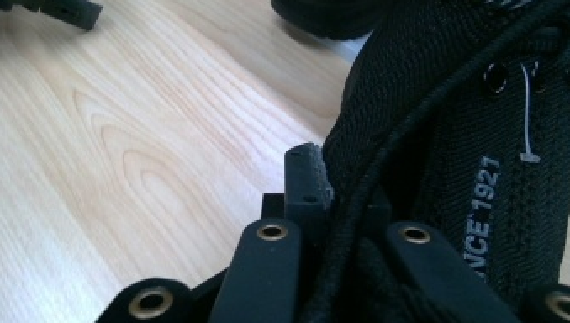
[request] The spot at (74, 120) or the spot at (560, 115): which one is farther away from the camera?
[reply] the spot at (74, 120)
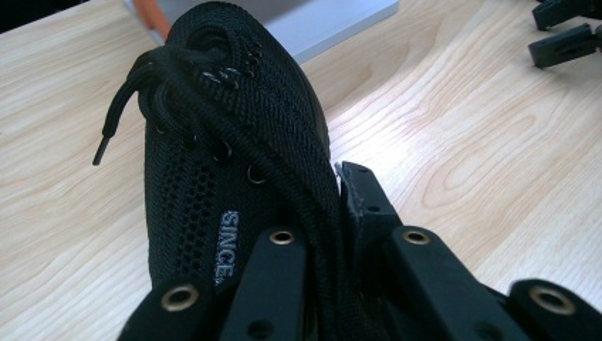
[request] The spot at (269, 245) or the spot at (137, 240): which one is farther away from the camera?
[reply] the spot at (137, 240)
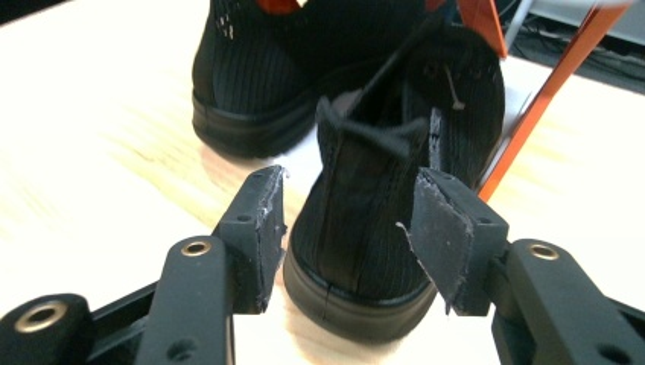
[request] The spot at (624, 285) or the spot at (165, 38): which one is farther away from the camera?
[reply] the spot at (165, 38)
